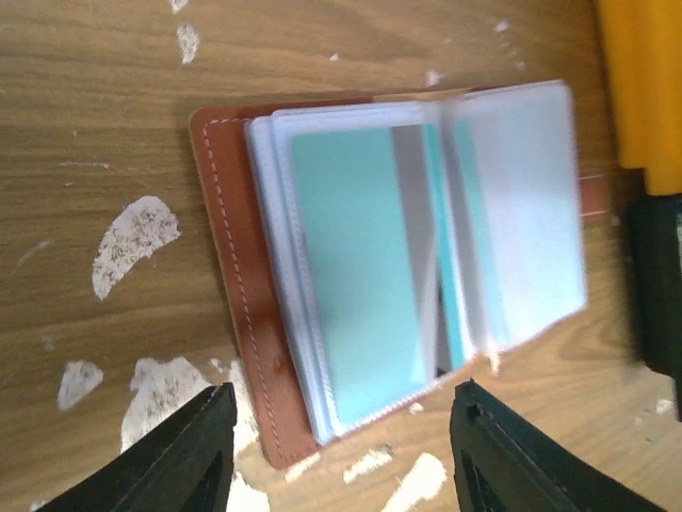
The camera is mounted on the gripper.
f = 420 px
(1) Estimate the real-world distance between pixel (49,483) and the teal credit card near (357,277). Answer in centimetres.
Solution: 9.1 cm
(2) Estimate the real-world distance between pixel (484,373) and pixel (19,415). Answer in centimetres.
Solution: 15.3 cm
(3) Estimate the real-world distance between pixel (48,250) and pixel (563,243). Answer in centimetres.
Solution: 17.5 cm
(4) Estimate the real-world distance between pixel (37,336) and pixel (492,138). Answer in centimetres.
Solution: 14.6 cm
